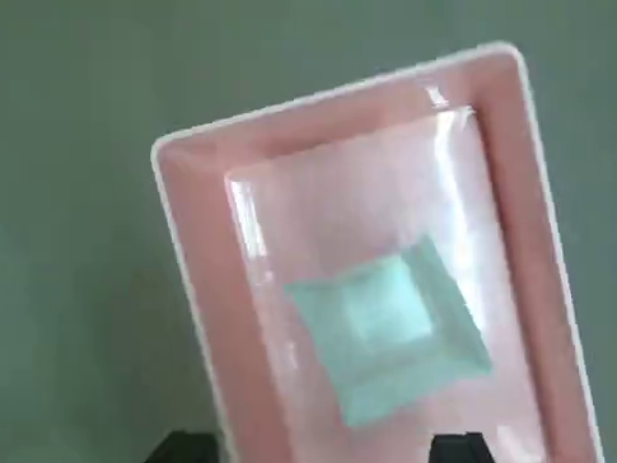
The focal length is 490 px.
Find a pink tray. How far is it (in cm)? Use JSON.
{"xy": [311, 187], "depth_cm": 40.9}
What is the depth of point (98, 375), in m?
0.444
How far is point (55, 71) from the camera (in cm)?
41.9
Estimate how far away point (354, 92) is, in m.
0.306
